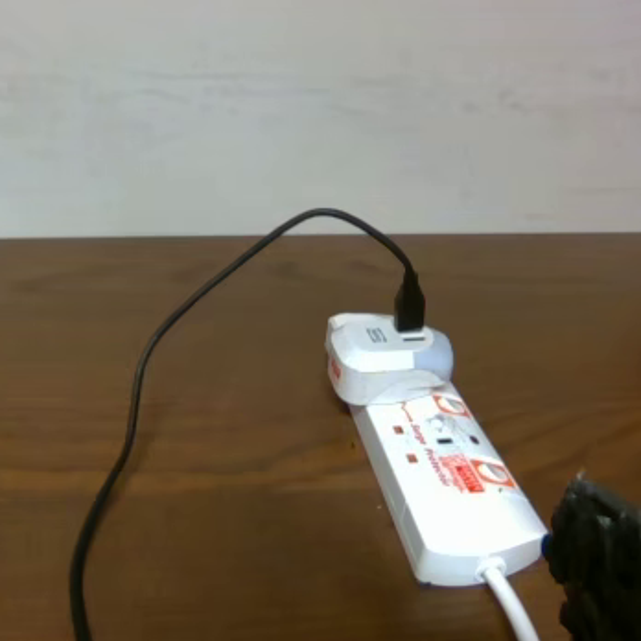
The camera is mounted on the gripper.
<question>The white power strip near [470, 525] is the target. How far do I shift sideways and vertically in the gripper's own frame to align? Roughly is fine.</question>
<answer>4 in right / 5 in down</answer>
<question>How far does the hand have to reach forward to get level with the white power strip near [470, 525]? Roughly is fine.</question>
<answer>approx. 5 in</answer>
